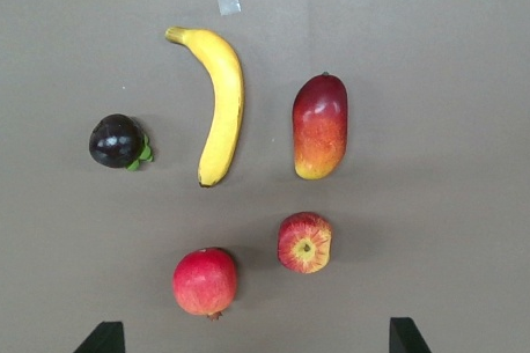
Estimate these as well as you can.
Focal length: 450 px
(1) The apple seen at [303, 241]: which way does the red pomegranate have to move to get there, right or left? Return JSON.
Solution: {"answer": "right"}
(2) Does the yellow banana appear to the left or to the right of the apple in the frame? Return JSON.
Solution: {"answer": "left"}
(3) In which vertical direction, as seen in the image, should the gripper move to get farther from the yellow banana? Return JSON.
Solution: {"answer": "down"}
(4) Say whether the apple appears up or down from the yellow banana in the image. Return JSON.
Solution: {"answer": "down"}
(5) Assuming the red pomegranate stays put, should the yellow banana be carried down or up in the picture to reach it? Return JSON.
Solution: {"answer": "down"}
